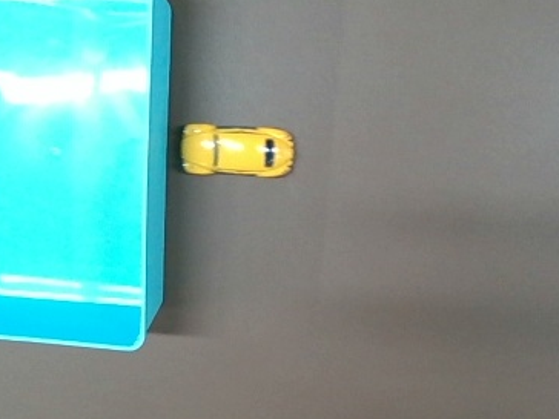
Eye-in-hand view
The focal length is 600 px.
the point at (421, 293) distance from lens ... 59.8 cm.
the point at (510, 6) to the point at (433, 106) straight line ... 11.3 cm.
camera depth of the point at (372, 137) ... 58.4 cm.
